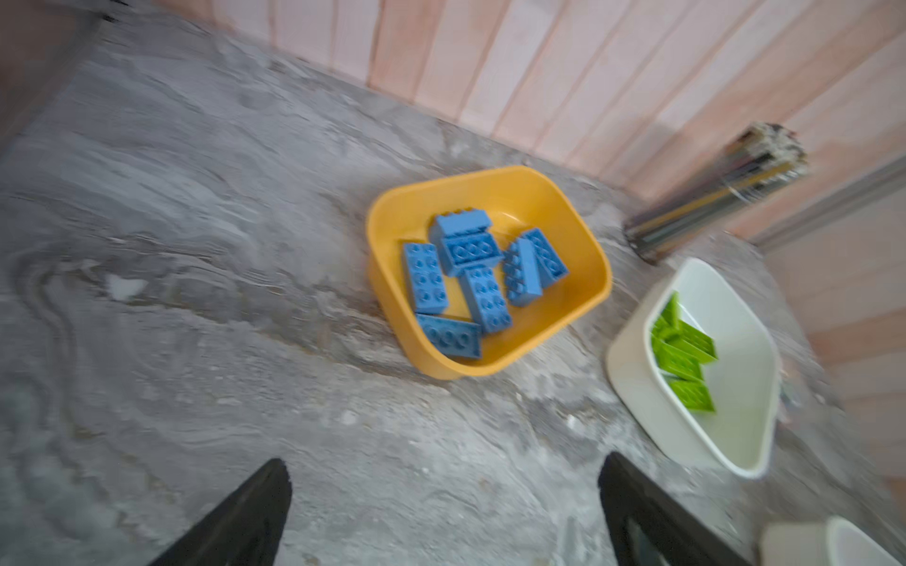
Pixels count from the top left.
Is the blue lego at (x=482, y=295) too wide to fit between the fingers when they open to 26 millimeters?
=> yep
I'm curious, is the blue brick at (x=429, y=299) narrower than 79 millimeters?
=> yep
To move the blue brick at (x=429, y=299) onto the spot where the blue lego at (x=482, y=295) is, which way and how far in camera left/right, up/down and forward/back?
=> right: 51 millimeters, up: 3 millimeters and forward: 31 millimeters
